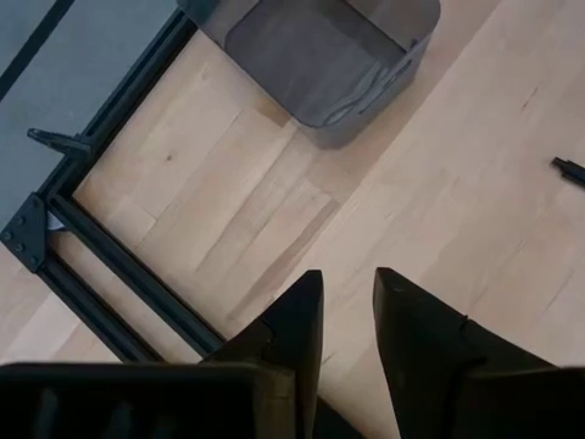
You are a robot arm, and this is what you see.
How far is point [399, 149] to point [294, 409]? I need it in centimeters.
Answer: 32.5 cm
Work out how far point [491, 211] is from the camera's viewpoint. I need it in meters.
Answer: 0.331 m
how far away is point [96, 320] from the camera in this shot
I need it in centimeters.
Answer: 37.4 cm
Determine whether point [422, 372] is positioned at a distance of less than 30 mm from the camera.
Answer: no
